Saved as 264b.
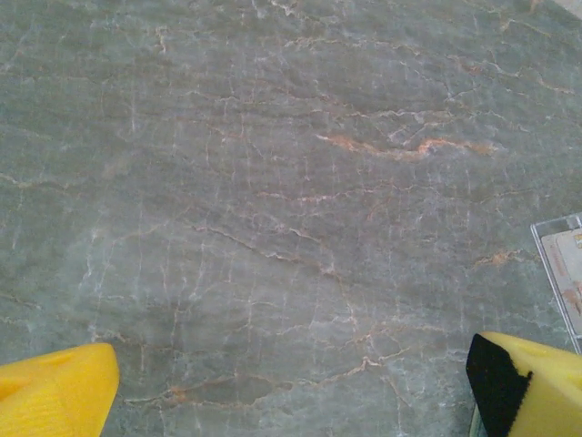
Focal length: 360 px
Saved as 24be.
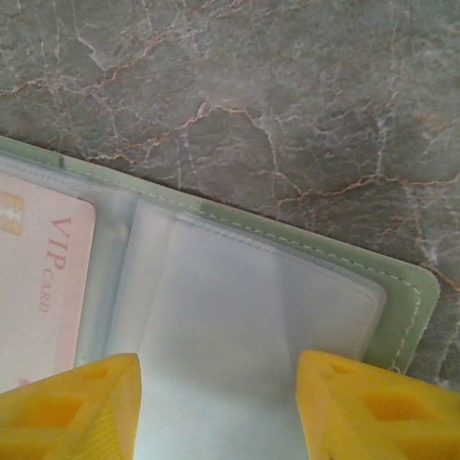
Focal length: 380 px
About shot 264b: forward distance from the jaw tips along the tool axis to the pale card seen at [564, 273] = 190 mm
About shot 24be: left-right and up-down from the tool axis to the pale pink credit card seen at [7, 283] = left by 64 mm, up by 7 mm
